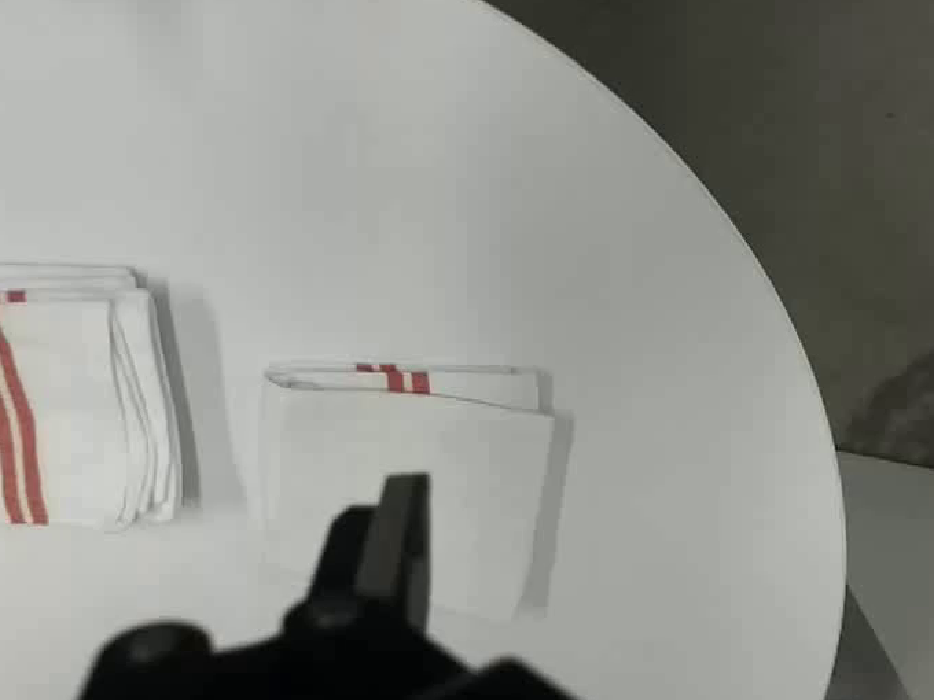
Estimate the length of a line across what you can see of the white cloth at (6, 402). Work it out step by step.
Real span ≈ 15.7 cm
Endpoints: (6, 265), (6, 522)
Apparent span = 522 − 265 = 257 px
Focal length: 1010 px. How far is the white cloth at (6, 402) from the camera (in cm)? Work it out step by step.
Depth = focal length × real span / apparent span = 1010 × 15.7 / 257 = 61.7 cm
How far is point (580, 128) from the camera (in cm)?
55.1
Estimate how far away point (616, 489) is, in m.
0.653
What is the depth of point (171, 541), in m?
0.654
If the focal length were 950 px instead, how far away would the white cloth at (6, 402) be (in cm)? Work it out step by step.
Depth = focal length × real span / apparent span = 950 × 15.7 / 257 = 58.0 cm
